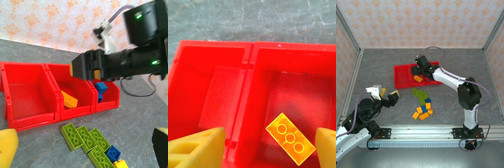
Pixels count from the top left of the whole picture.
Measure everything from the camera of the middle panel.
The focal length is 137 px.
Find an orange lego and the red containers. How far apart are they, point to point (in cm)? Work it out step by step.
Orange lego: at (290, 138), depth ≈ 18.2 cm
Red containers: at (250, 45), depth ≈ 17.4 cm
Offset across the image ≈ 13.3 cm
Depth offset = 18.2 − 17.4 = 0.8 cm
Straight-line distance = √(offset across the image² + depth offset²) = √(13.3² + 0.8²) = 13.3 cm
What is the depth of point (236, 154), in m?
0.141
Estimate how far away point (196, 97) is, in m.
0.236
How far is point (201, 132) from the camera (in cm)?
8.2
